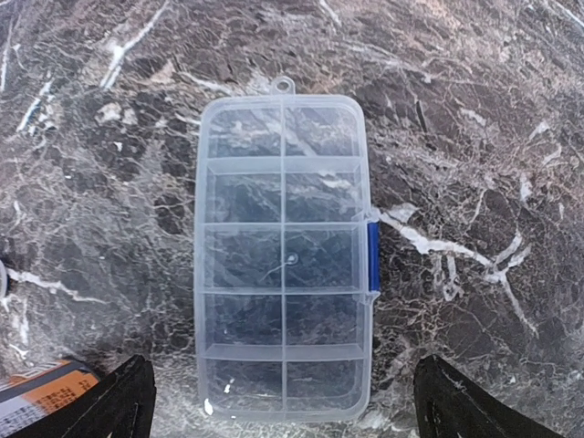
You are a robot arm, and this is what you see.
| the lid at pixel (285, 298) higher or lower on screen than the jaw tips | higher |
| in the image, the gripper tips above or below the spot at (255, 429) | above |
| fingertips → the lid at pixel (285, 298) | 40 mm |
